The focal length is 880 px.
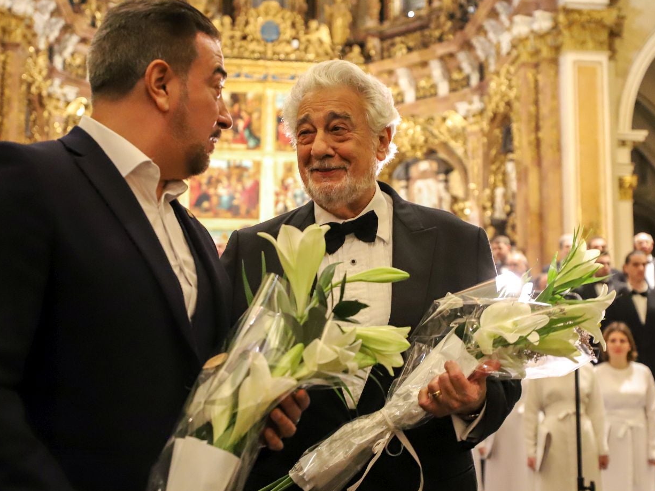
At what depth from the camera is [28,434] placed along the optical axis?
1468 mm

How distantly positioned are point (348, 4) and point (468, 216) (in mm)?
5174

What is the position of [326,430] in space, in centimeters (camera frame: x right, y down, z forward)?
(0, 50, 236)

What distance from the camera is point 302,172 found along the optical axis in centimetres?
265

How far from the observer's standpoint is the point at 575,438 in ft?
20.8

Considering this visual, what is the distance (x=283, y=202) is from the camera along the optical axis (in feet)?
50.4

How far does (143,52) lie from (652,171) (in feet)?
60.2

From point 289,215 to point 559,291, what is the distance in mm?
1019

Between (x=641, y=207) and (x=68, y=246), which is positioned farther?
(x=641, y=207)

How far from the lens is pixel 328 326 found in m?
1.64

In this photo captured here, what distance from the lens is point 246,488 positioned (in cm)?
234

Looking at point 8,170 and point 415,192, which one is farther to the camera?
point 415,192

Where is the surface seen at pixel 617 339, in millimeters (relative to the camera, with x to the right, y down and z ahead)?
(2280, 739, 6879)

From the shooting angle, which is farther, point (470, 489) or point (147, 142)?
point (470, 489)

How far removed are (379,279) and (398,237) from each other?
2.80 feet

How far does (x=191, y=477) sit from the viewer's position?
1.52 meters

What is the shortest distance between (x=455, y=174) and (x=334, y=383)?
44.4 ft

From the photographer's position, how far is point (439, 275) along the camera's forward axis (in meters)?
2.53

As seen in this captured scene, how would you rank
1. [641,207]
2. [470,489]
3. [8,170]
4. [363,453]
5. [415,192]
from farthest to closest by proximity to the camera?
[641,207]
[415,192]
[470,489]
[363,453]
[8,170]

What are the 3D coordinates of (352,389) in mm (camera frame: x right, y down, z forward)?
(62, 362, 2216)

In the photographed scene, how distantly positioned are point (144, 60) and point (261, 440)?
0.83 m

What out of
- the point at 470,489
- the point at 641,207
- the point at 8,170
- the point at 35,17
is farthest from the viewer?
the point at 641,207

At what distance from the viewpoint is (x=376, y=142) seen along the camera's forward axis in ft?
8.73
